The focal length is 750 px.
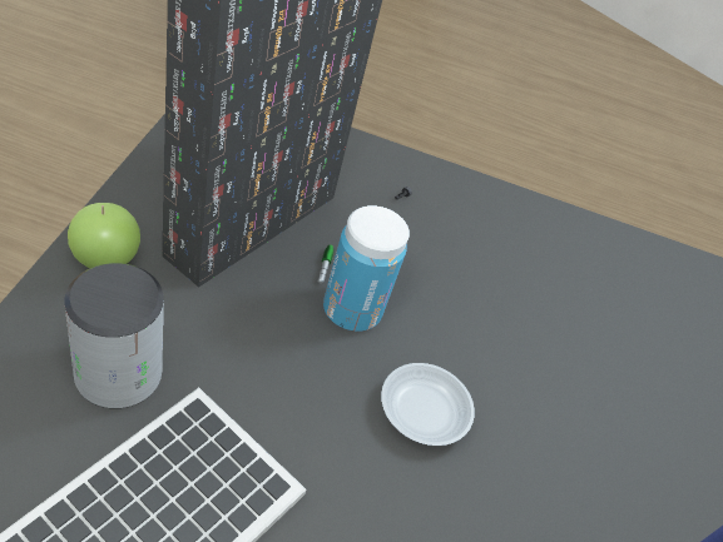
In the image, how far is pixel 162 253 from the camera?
2.468ft

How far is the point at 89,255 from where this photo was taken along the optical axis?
691 millimetres

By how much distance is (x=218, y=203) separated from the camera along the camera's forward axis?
674 millimetres

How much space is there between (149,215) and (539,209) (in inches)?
18.29

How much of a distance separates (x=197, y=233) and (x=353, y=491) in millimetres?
269

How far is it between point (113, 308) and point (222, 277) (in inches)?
7.66

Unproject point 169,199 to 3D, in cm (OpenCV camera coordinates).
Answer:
(-17.7, -6.6, 69.1)

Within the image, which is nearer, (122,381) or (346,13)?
(122,381)

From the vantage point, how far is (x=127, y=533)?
0.55 meters

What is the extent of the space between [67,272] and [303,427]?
0.28 metres

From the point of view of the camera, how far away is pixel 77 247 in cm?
69.1

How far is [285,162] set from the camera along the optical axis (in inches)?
28.58

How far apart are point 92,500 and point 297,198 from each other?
14.47 inches

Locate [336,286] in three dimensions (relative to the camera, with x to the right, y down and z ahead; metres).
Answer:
(-0.024, 0.014, 0.709)

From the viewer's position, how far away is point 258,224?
760 millimetres

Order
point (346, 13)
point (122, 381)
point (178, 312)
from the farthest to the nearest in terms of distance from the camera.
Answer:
1. point (178, 312)
2. point (346, 13)
3. point (122, 381)

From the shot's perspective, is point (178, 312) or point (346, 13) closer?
point (346, 13)

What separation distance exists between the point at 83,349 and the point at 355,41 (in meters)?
0.36

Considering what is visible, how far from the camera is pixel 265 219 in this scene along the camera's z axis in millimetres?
765

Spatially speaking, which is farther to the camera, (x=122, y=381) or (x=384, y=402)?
(x=384, y=402)

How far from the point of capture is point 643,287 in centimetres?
87.7

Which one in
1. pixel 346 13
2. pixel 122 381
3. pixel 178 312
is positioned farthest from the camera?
pixel 178 312

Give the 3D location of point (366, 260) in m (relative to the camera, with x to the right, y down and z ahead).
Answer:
(0.004, -0.009, 0.668)
